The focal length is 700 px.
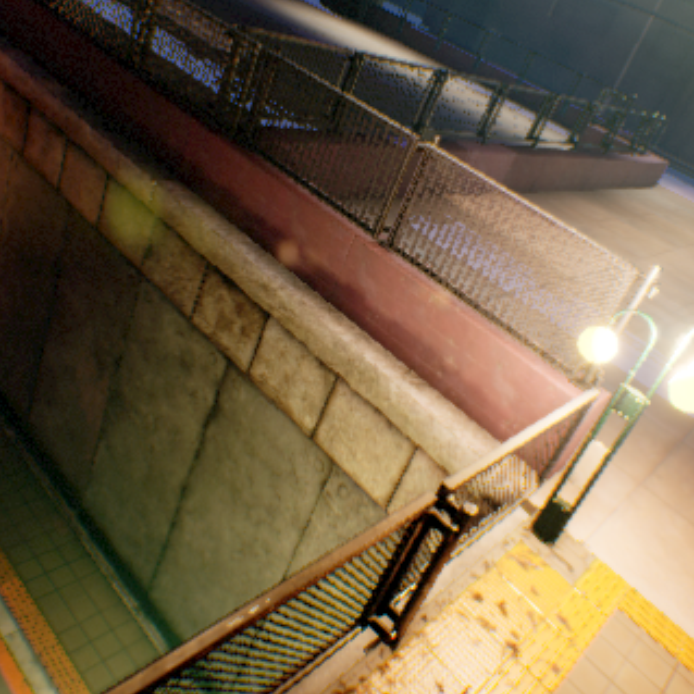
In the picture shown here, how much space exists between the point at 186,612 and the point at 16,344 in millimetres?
5732

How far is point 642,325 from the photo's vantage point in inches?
438

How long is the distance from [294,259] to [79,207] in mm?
4403

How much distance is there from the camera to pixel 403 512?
3.86 metres

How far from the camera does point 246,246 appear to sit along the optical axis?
830cm

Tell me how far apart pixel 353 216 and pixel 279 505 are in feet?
12.2

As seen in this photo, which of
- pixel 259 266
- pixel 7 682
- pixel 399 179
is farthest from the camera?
pixel 7 682

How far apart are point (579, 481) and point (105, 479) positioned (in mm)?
8275

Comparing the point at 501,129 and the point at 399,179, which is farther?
the point at 501,129

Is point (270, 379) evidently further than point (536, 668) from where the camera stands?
Yes

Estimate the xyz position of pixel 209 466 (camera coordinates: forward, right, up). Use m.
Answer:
(9.63, -1.81, -1.54)

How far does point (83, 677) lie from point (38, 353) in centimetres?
520

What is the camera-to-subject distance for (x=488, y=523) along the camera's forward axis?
577cm

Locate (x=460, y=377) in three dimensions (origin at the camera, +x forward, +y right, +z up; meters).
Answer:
(6.92, 1.13, -0.27)

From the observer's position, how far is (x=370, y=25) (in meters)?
32.6

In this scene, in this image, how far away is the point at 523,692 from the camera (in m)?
4.62

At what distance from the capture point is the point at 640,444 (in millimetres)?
7825

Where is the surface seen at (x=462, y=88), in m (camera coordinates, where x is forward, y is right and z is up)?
(26.67, 4.63, 10.41)

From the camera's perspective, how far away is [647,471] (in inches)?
292

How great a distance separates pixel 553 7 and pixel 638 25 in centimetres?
518

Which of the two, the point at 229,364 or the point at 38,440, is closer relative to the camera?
the point at 229,364

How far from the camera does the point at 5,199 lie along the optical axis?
40.1 ft

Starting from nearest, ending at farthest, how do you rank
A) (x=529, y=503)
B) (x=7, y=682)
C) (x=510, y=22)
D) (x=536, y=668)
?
(x=536, y=668), (x=529, y=503), (x=7, y=682), (x=510, y=22)
